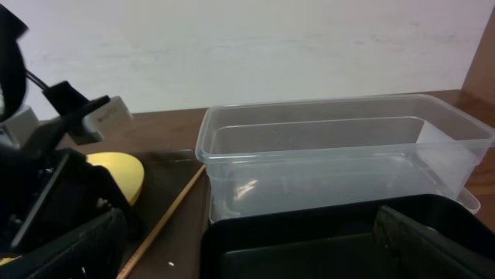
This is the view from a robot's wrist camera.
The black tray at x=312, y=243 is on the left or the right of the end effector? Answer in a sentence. In the photo, the black tray at x=312, y=243 is found to the right of the gripper.
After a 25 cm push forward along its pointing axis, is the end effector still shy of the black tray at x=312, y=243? no
